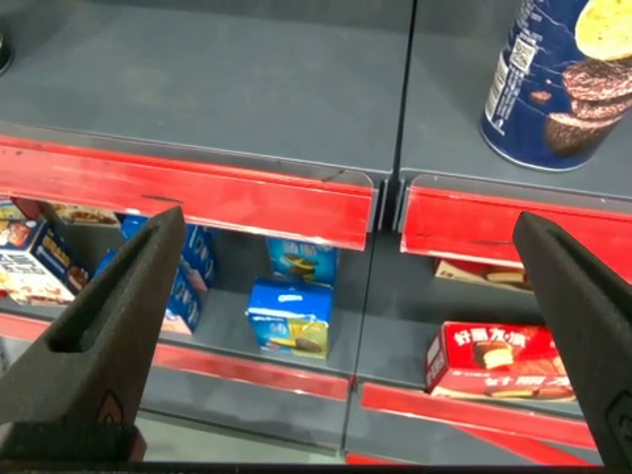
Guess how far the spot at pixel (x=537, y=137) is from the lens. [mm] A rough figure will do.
213

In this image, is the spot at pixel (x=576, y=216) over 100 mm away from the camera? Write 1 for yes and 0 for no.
1

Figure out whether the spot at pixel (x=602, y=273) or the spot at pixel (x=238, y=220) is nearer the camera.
spot at pixel (x=602, y=273)

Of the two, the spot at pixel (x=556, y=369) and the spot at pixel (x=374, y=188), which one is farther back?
spot at pixel (x=556, y=369)

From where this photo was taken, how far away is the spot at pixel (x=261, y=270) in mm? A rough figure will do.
631

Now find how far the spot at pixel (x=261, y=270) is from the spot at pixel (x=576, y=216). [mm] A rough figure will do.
468

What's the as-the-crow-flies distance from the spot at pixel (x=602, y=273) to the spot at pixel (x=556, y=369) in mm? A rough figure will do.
433

